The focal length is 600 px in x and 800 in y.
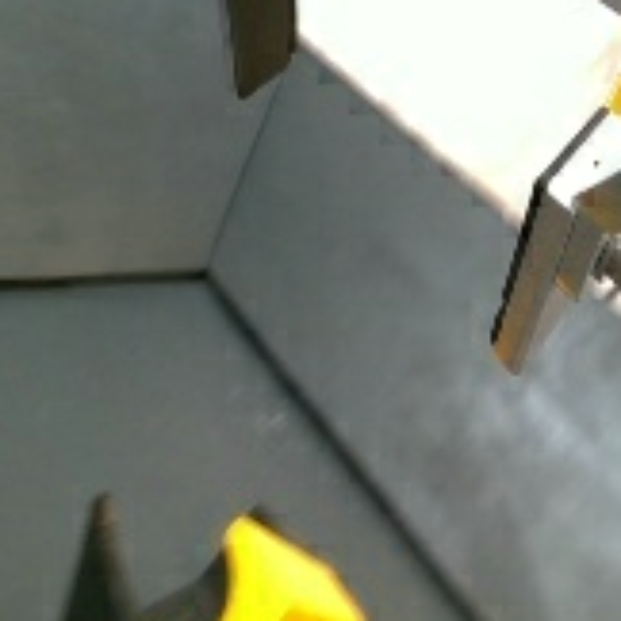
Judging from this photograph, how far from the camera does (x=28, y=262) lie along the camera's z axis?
15.94 inches

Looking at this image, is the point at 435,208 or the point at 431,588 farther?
the point at 435,208

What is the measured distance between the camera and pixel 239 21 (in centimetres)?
15.0

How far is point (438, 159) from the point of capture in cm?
52.6

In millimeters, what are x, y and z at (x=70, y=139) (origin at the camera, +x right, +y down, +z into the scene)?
(-171, -92, 435)

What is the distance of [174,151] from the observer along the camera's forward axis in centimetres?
50.1

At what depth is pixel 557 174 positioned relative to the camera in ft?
0.323

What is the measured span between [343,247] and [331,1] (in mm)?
286

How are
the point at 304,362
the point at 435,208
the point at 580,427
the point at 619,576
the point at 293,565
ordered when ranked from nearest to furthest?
the point at 293,565 → the point at 619,576 → the point at 580,427 → the point at 304,362 → the point at 435,208

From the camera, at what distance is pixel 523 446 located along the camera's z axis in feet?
1.326

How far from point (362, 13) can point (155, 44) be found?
0.259 meters

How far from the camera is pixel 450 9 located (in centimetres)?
59.7

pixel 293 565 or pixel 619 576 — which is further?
pixel 619 576

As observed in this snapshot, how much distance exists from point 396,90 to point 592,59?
19.4cm

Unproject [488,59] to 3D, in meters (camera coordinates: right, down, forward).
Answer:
(0.172, -0.182, 0.568)

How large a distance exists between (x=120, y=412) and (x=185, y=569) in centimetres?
9.4

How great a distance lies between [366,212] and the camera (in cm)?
51.3

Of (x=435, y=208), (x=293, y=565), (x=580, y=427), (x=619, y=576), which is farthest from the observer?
(x=435, y=208)

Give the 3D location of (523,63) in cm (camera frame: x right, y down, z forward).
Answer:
(19.8, -17.3, 54.7)

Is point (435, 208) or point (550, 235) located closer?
point (550, 235)

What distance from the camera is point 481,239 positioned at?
481mm

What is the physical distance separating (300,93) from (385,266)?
18.1 centimetres

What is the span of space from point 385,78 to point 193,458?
0.397 meters
